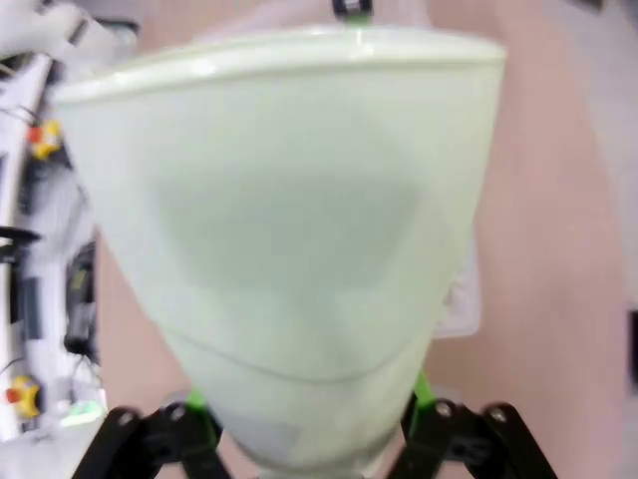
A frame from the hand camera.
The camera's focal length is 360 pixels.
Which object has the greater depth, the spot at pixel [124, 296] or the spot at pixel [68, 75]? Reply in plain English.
The spot at pixel [68, 75] is deeper.
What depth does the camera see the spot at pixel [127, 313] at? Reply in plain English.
It's roughly 39.0 cm from the lens.
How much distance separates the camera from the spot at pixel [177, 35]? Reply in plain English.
Around 43.8 cm.
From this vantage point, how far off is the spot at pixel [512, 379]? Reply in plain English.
Roughly 26.6 cm.
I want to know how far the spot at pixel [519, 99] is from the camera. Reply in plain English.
Depth: 29.2 cm.
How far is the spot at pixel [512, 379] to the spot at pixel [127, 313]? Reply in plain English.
Roughly 41.8 cm.
